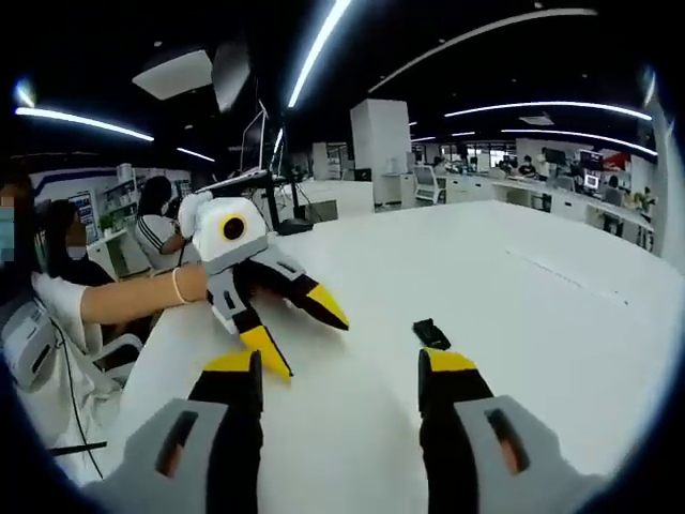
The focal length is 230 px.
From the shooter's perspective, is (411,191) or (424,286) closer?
(424,286)

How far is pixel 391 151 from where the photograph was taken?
4.332 m

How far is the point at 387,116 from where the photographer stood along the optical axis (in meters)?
4.130

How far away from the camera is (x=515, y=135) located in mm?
3493

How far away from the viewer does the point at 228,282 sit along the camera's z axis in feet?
0.675

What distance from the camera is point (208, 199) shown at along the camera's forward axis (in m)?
0.213

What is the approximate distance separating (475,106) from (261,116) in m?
5.069

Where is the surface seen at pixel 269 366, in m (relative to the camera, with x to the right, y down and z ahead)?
(-0.058, 0.088, 0.161)

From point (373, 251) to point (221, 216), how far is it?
28.5cm

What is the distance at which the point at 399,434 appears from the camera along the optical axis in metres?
0.109

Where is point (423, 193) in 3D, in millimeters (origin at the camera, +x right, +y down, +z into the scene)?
(1238, -964, 3188)

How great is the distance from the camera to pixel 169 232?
102.9 cm

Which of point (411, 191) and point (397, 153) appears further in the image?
point (397, 153)

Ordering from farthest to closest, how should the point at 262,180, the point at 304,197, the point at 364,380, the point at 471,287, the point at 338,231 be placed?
the point at 304,197 > the point at 262,180 > the point at 338,231 > the point at 471,287 > the point at 364,380

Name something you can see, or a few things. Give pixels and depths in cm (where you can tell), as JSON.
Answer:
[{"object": "small black buckle", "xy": [431, 333], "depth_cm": 19.2}, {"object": "counter", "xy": [557, 311]}]

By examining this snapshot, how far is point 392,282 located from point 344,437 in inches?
8.48

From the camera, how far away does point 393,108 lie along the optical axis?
4.105 m

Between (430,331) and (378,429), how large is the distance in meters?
0.109
